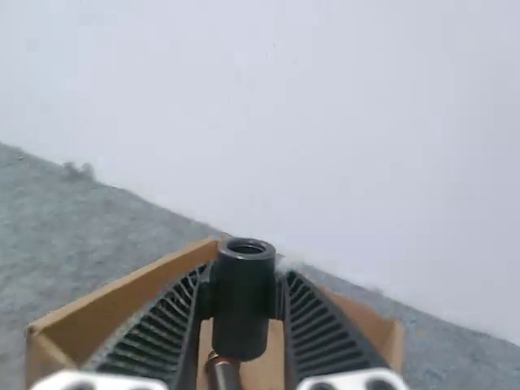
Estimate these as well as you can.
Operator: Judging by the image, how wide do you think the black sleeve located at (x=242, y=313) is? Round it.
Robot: 2 cm.
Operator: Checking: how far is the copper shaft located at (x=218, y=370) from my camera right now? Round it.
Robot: 19 cm.
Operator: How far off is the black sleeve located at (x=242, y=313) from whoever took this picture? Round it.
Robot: 11 cm.
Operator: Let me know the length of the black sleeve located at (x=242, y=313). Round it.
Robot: 4 cm.
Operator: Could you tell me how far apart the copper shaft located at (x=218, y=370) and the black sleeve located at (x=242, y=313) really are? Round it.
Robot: 10 cm.
